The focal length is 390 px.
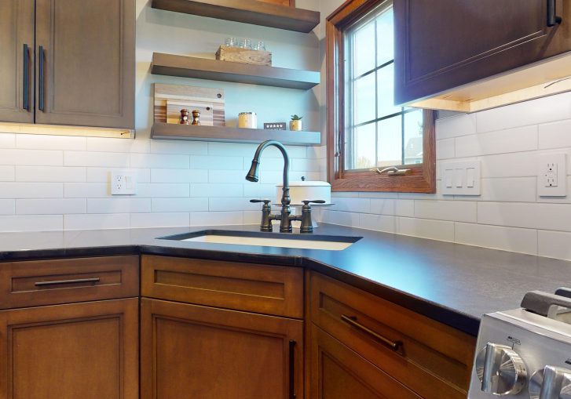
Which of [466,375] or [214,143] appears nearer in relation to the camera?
[466,375]

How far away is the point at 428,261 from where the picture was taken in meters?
1.08

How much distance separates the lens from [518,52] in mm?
851

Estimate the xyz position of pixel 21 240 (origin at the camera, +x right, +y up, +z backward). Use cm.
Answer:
(-106, -16, -156)

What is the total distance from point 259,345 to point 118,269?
0.59m

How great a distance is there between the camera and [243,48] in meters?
2.08

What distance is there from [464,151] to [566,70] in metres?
0.50

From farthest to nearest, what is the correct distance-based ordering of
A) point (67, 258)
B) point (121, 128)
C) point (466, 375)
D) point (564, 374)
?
point (121, 128), point (67, 258), point (466, 375), point (564, 374)

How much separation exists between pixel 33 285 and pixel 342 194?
1.48 metres

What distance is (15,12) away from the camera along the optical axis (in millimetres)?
1605

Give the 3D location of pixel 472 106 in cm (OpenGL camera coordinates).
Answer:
(64, 32, -134)

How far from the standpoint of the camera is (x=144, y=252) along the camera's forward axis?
145cm

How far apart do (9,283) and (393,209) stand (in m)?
1.51

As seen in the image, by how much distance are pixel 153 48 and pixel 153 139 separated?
0.49 meters

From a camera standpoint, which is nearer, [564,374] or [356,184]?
[564,374]

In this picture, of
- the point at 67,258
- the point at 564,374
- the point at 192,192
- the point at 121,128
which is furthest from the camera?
the point at 192,192

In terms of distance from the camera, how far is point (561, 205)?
1.09 m

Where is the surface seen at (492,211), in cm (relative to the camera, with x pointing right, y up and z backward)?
(68, -4, -128)

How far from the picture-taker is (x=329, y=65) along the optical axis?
228 cm

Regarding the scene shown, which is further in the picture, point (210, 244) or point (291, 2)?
point (291, 2)

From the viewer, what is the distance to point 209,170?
2168 millimetres

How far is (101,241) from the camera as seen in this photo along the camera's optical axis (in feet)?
4.94

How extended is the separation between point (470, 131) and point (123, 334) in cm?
146
